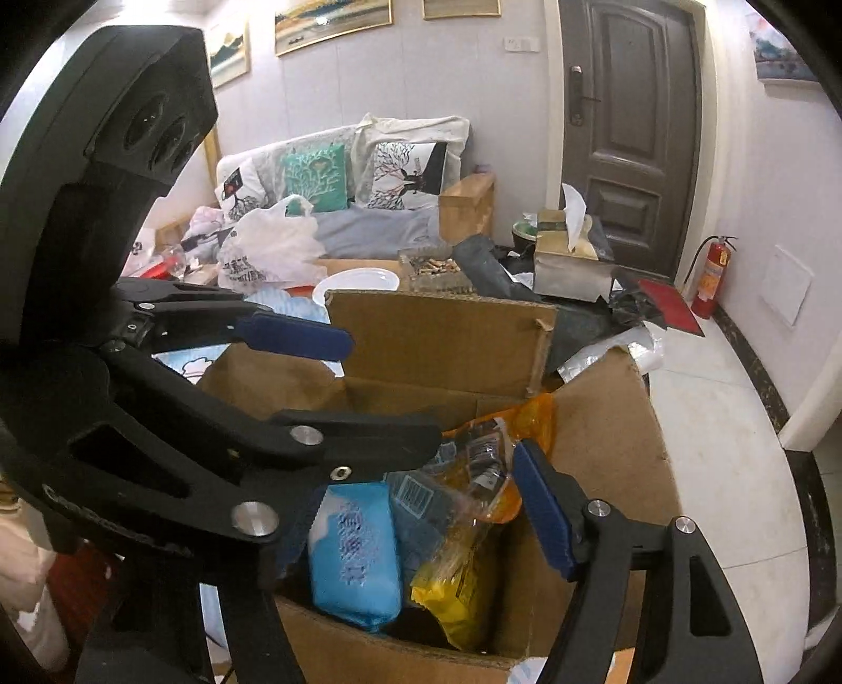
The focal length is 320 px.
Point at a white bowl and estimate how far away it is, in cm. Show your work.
Pixel: (358, 279)
Endpoints: (312, 293), (396, 274)
Apparent span = √((396 − 312)² + (293 − 274)²) = 86 px
Actual span ≈ 14.6 cm
Depth = focal length × actual span / apparent span = 320 × 14.6 / 86 = 54.3 cm
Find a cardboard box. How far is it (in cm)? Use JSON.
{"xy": [457, 359], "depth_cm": 19.2}
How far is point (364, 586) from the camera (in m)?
0.110
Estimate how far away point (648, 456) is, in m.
0.108
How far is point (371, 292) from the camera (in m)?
0.176
